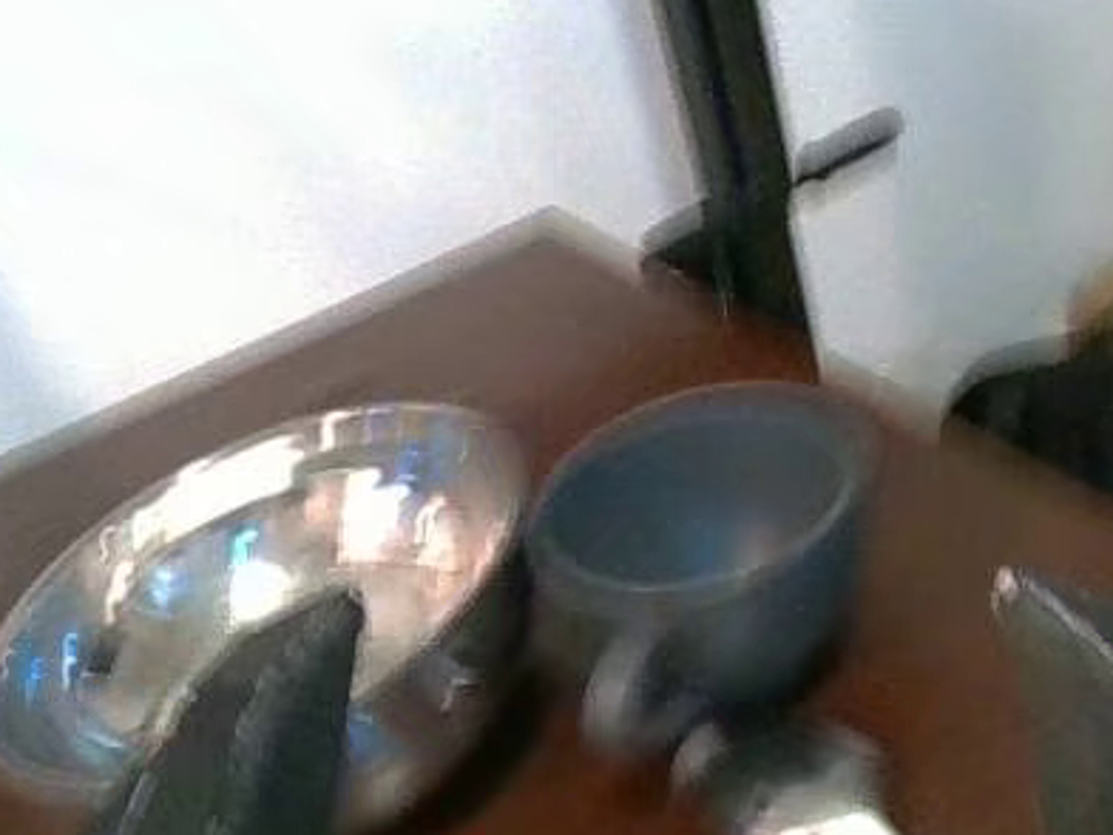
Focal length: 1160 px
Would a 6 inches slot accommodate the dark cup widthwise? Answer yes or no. Yes.
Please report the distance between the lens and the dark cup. 13 inches.
